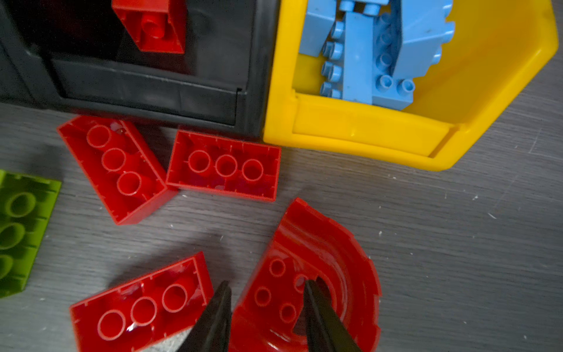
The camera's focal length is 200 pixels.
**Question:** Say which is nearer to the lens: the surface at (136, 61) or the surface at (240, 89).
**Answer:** The surface at (240, 89) sits closer.

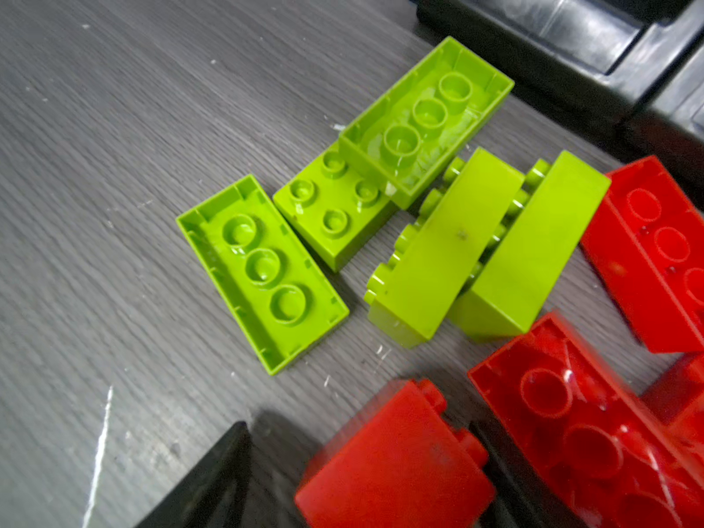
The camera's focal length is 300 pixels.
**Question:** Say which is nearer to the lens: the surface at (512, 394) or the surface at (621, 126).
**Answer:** The surface at (512, 394) sits closer.

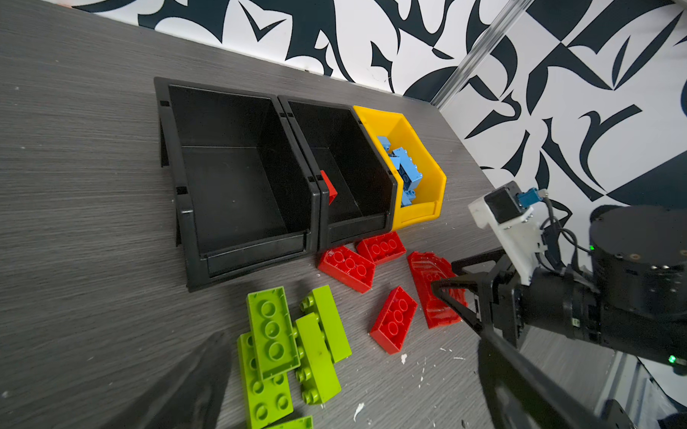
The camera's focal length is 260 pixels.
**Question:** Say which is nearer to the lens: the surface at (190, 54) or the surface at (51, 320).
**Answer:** The surface at (51, 320) sits closer.

